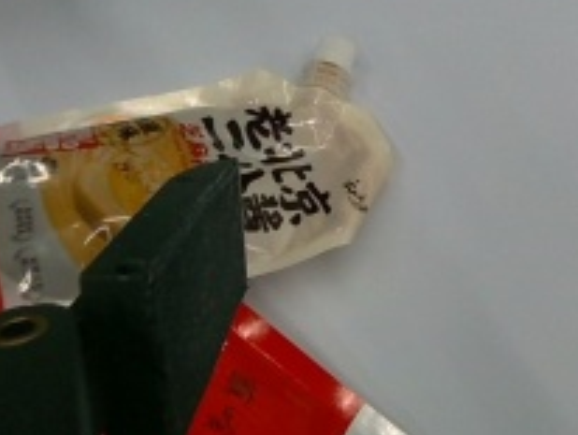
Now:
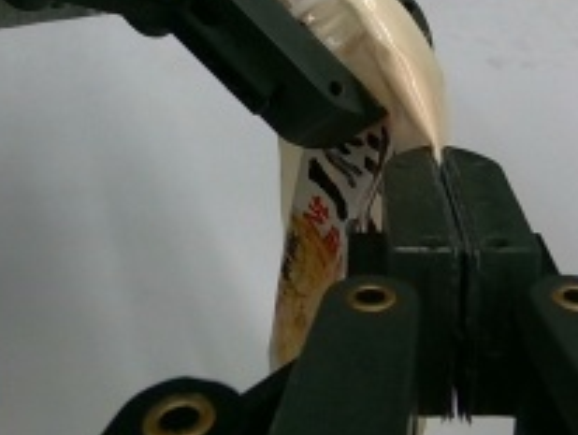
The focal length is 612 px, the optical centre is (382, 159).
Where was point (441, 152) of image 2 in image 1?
moved
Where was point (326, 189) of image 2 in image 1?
moved
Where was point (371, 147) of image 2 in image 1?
moved
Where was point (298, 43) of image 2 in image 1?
moved
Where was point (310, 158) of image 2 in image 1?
moved
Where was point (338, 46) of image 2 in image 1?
moved
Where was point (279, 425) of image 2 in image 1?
on the gripper
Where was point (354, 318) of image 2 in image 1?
on the gripper
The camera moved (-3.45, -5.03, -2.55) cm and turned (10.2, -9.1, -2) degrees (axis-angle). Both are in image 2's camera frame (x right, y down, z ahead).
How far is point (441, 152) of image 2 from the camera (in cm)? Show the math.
In image 1: it moved, so can't triangulate
Depth by eye ≈ 9.8 cm
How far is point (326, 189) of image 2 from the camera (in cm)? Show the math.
In image 1: it moved, so can't triangulate
Depth by eye ≈ 13.8 cm
